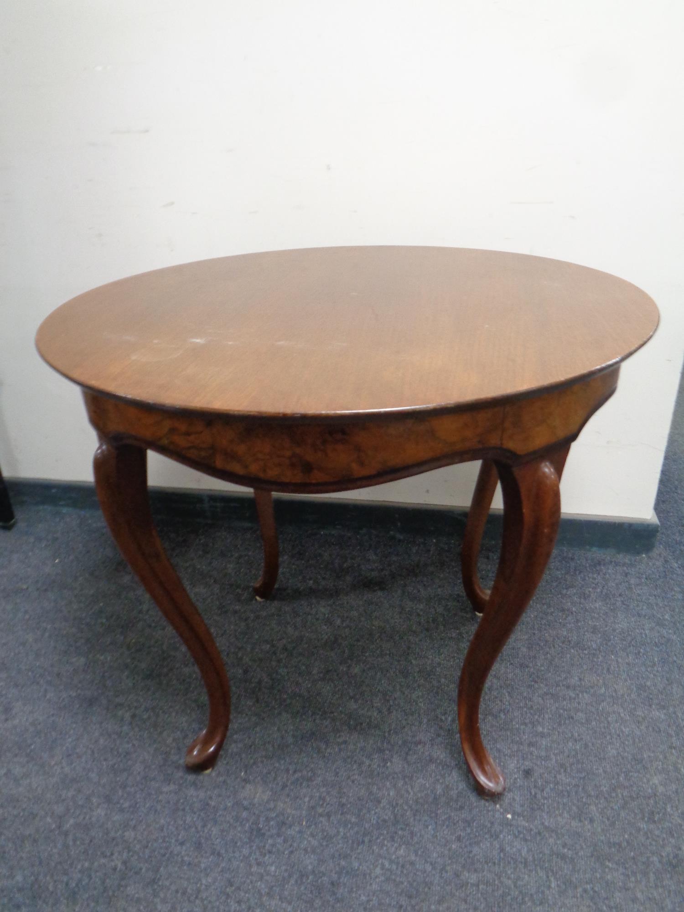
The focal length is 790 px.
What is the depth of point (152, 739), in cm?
166.3
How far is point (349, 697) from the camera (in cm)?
175.1
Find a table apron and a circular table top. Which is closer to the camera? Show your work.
Table apron: at (350, 439), depth: about 109.5 cm
Circular table top: at (346, 329), depth: about 126.5 cm
Depths: 109.5 < 126.5
Closer: table apron
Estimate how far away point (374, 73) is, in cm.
177.4
